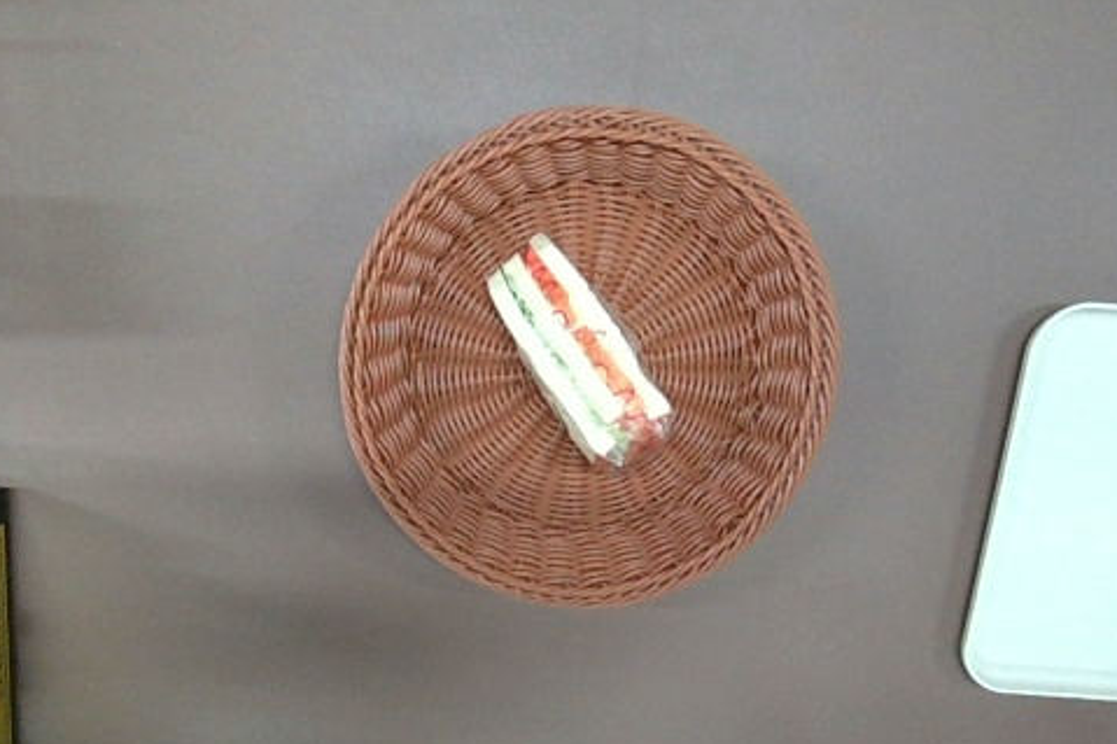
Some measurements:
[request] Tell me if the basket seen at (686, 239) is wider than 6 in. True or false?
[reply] true
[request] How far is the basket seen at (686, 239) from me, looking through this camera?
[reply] around 55.4 cm
